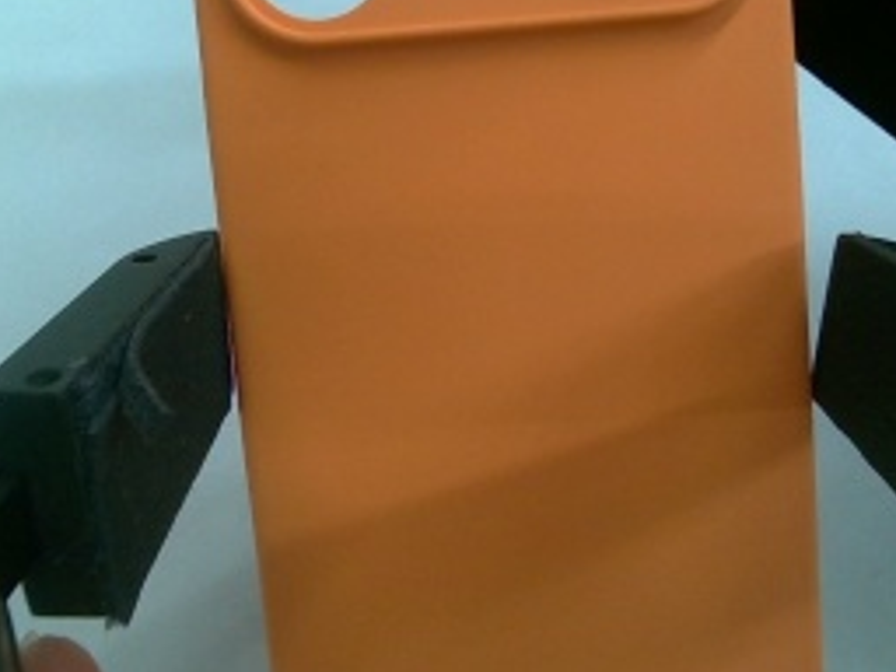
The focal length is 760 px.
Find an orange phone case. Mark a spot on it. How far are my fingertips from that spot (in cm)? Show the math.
Where the fingertips would meet: at (513, 309), depth ≈ 11.2 cm
Orange phone case: at (509, 148), depth ≈ 8.5 cm
Ahead = object depth - fingertip depth = 8.5 - 11.2 = -2.7 cm
Right of the fingertips ≈ -0.3 cm
Down from the fingertips ≈ -2.0 cm
Straight-line distance = sqrt(ahead^2 + right^2 + down^2) = sqrt((-2.7)^2 + (-0.3)^2 + (-2.0)^2) = 3.4 cm
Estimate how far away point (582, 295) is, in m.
0.084
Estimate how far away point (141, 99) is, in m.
0.219
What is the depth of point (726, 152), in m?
0.085
